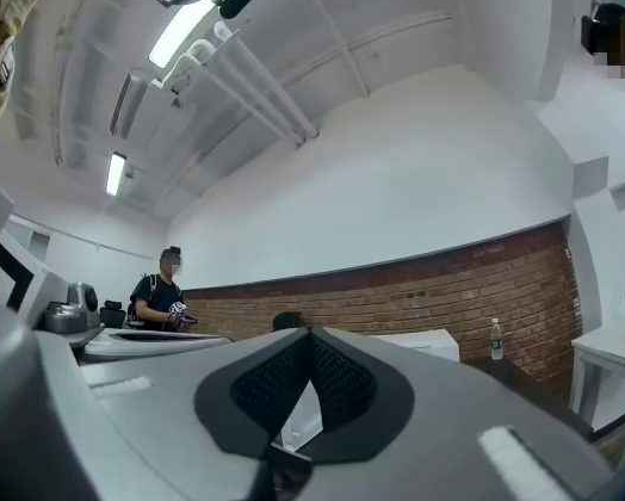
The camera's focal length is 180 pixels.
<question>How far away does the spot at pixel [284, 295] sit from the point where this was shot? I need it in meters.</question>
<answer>1.583 m</answer>
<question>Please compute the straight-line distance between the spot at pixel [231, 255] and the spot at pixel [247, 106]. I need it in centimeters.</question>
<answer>152.0 cm</answer>
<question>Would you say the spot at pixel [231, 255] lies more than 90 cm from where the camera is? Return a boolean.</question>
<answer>true</answer>
